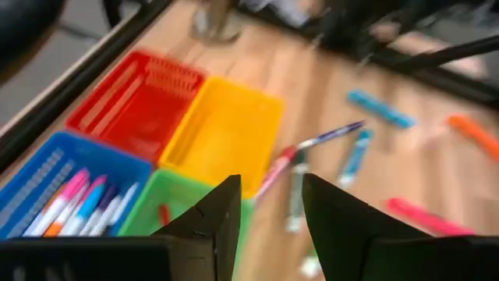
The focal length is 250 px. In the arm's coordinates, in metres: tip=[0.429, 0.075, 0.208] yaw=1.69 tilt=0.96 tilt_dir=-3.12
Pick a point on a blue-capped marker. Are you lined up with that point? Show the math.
Blue-capped marker: pixel (359, 97)
Spot straight below the gripper: (235, 266)
Gap right in the image ~ 0.215 m
Gap up in the image ~ 0.281 m
Image right, in the arm's axes = (cos(yaw), sin(yaw)) = (cos(1.69), sin(1.69)) = (-0.119, 0.993)
Image up, in the arm's axes = (-sin(yaw), cos(yaw)) = (-0.993, -0.119)
Move = gap right * image right + gap up * image up = 0.215 * (-0.119, 0.993) + 0.281 * (-0.993, -0.119) = (-0.305, 0.180) m
Target = tip + move = (0.429, 0.075) + (-0.305, 0.180) = (0.124, 0.255) m
Distance to move = sqrt((-0.305)**2 + 0.180**2) = 0.354 m
Lined up (within 0.02 m)? 0.354 >= 0.02, so no
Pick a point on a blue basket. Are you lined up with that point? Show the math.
Blue basket: pixel (68, 153)
Spot straight below the gripper: (235, 266)
Gap right in the image ~ -0.199 m
Gap up in the image ~ 0.104 m
Image right, in the arm's axes = (cos(yaw), sin(yaw)) = (cos(1.69), sin(1.69)) = (-0.119, 0.993)
Image up, in the arm's axes = (-sin(yaw), cos(yaw)) = (-0.993, -0.119)
Move = gap right * image right + gap up * image up = -0.199 * (-0.119, 0.993) + 0.104 * (-0.993, -0.119) = (-0.080, -0.210) m
Target = tip + move = (0.429, 0.075) + (-0.080, -0.210) = (0.349, -0.135) m
Distance to move = sqrt((-0.080)**2 + (-0.210)**2) = 0.225 m
Lined up (within 0.02 m)? 0.225 >= 0.02, so no
